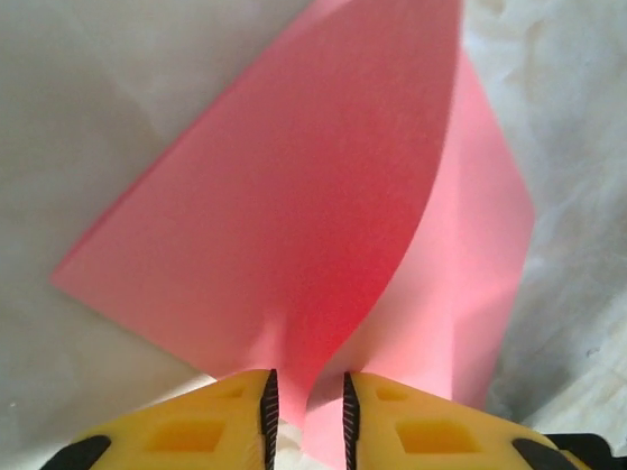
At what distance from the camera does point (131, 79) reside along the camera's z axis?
0.071 meters

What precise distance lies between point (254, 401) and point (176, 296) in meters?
0.026

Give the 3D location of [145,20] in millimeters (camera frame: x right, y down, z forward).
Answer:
(-27, -34, 69)

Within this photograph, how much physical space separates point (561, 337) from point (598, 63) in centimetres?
11.5

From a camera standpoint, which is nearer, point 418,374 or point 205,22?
point 205,22

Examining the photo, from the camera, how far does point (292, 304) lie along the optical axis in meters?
0.104

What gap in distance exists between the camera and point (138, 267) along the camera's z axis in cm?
8.2

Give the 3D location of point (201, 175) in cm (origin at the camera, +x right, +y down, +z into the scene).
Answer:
(-2.1, -1.1, 8.2)

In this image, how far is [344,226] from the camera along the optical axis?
0.104 meters

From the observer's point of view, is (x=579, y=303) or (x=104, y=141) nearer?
(x=104, y=141)

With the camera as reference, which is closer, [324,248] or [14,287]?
[14,287]

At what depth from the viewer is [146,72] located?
72 millimetres

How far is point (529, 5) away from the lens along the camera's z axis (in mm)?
114

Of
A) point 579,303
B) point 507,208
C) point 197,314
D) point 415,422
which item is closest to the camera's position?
point 415,422

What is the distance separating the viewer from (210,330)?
0.095 meters

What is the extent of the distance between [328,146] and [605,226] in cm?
14.5

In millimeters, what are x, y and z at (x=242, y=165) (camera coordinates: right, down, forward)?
(-14, -14, 86)

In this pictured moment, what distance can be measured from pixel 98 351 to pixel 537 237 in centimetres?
14.1

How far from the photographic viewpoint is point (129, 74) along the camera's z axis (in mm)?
70

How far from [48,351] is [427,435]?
68 mm

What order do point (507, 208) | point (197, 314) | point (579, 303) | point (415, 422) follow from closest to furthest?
1. point (415, 422)
2. point (197, 314)
3. point (507, 208)
4. point (579, 303)

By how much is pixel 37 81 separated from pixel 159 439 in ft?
0.189

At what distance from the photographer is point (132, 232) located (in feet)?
0.260
